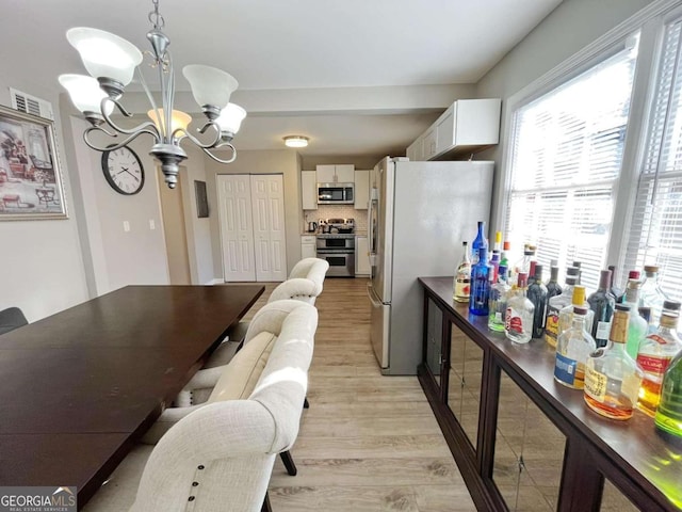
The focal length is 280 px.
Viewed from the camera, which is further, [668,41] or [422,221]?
[422,221]

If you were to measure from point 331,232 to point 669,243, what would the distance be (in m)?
4.76

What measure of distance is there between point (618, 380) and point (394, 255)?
151 cm

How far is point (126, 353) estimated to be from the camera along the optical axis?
1.17 m

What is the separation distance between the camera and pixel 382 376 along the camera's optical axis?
7.68 ft

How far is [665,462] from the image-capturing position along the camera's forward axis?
0.61 meters

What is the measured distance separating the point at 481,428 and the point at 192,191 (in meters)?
4.80

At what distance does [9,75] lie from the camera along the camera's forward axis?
6.74ft

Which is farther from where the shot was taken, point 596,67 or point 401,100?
point 401,100

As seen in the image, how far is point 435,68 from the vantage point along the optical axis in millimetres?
2205

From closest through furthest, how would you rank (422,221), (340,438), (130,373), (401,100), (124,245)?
(130,373), (340,438), (422,221), (401,100), (124,245)

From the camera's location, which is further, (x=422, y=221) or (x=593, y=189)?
(x=422, y=221)

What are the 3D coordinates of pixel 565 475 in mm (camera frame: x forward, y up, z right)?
(809, -628, 643)

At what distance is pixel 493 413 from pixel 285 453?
1.02 metres

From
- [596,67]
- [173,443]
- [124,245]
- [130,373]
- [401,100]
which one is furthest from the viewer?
[124,245]

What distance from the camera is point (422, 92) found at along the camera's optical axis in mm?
2498

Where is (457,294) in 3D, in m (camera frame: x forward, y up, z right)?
(1.66, -0.23, 0.69)

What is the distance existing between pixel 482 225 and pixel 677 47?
3.13 feet

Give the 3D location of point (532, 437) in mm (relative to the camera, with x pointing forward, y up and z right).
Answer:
(981, -632, 665)

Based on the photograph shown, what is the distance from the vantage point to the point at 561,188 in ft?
5.01

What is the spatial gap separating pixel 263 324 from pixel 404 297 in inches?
55.7

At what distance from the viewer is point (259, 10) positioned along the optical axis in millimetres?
1542

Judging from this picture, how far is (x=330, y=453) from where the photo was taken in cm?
159
